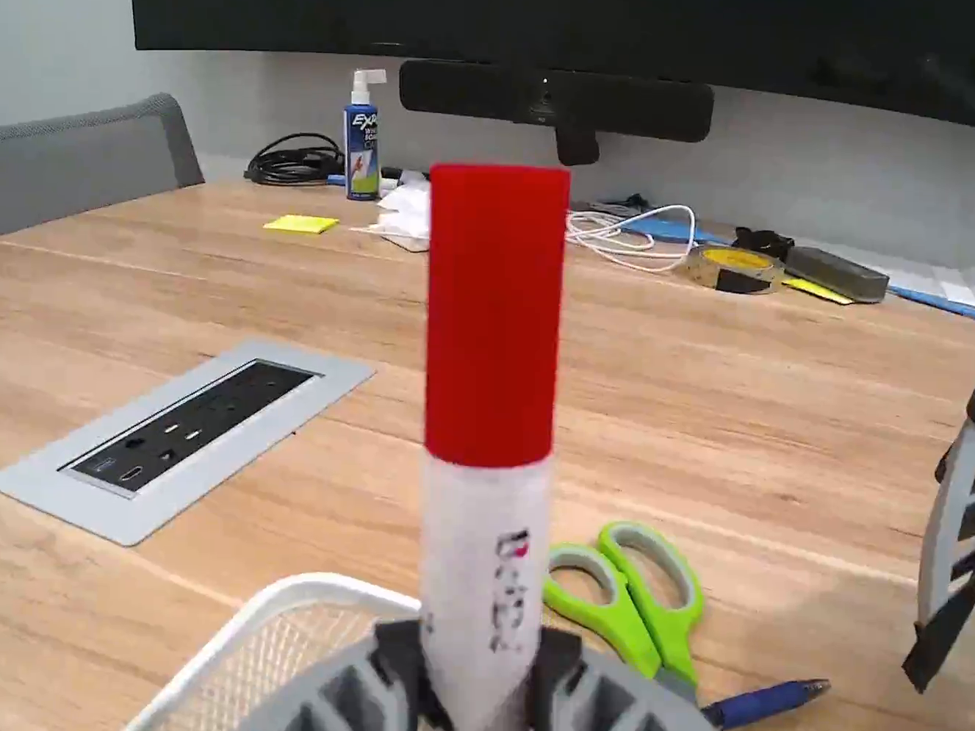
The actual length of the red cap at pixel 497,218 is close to 3.5 centimeters.
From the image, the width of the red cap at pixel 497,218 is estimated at 1.6 centimeters.
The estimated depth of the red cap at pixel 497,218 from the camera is 8.0 centimeters.
